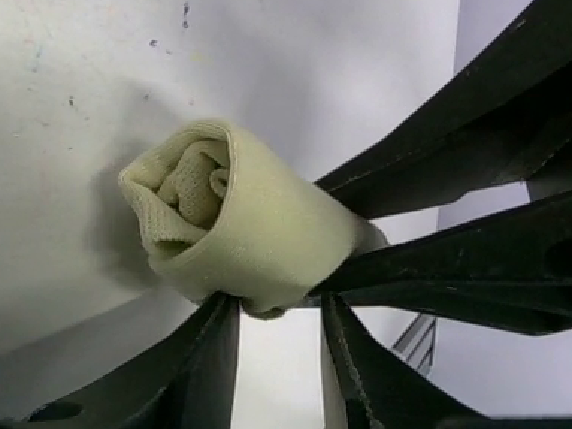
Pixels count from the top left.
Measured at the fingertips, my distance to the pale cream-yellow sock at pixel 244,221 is 40 mm.
